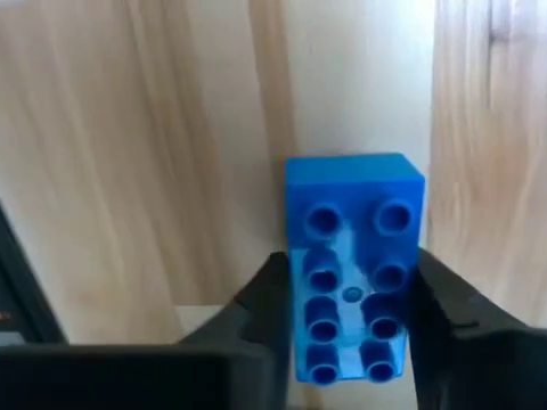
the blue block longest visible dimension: 57 millimeters
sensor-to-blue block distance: 79 millimeters
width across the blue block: 28 millimeters
